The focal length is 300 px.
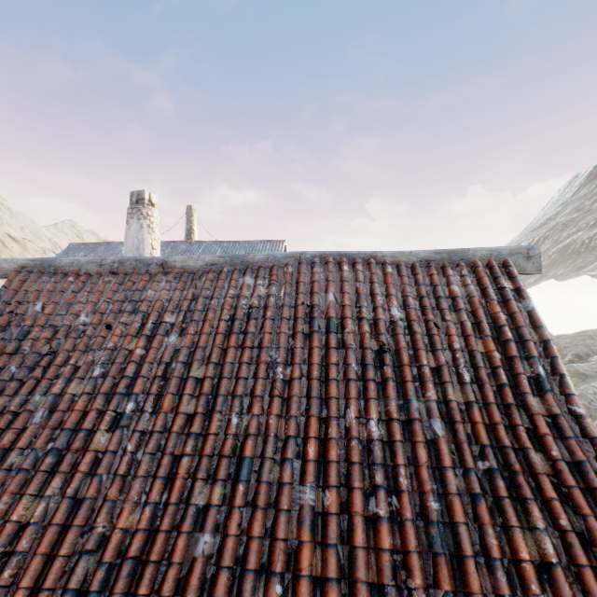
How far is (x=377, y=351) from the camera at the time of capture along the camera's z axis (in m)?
3.50

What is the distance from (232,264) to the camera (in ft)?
14.9

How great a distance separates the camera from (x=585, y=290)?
153 feet

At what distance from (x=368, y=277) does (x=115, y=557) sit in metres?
3.89

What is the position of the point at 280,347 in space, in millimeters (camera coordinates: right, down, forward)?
(-218, 588, 3582)

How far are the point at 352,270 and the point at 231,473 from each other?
2.91 metres

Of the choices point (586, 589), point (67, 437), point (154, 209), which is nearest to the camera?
point (586, 589)

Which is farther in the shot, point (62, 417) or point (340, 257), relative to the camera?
point (340, 257)

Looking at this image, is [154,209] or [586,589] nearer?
[586,589]

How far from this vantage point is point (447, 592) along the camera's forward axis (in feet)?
7.06

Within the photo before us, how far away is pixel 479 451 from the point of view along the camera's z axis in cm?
275

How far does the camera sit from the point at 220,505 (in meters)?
2.65

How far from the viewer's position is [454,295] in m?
3.88

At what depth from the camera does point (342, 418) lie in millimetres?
3061

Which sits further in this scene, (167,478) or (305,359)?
(305,359)

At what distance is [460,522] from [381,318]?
80.8 inches

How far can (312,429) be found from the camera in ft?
9.75

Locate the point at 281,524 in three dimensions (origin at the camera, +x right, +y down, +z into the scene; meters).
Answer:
(-0.14, 1.89, 2.50)

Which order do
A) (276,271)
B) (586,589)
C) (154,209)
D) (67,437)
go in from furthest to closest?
1. (154,209)
2. (276,271)
3. (67,437)
4. (586,589)

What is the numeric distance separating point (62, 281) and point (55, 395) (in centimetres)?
207

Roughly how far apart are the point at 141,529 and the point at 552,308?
5011 centimetres

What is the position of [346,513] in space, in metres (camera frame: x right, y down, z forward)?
(0.41, 1.83, 2.54)

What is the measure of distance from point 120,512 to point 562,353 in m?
38.4
